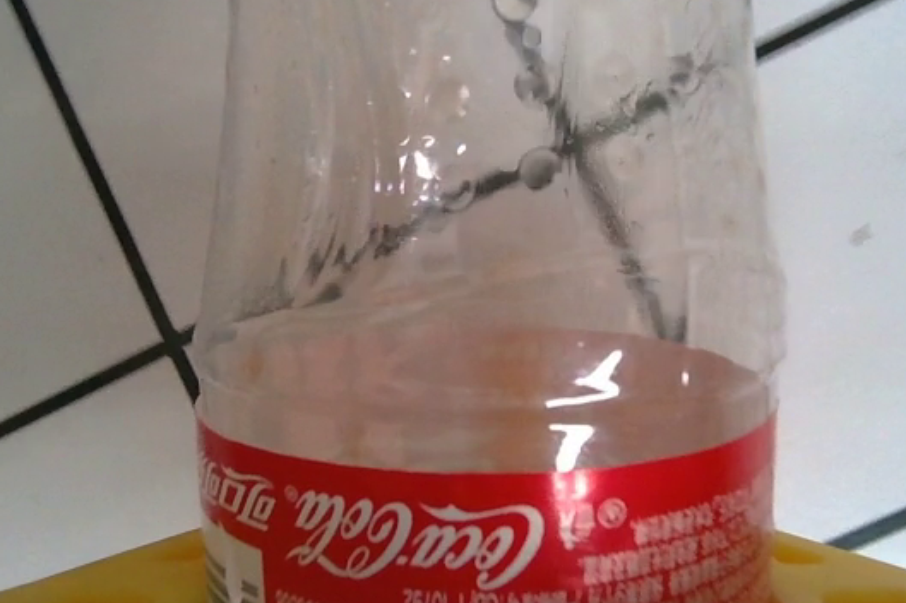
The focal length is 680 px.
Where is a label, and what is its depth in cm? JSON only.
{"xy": [374, 590], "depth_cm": 5.3}
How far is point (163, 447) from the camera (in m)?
0.15
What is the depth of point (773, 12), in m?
0.14
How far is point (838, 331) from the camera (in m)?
0.14
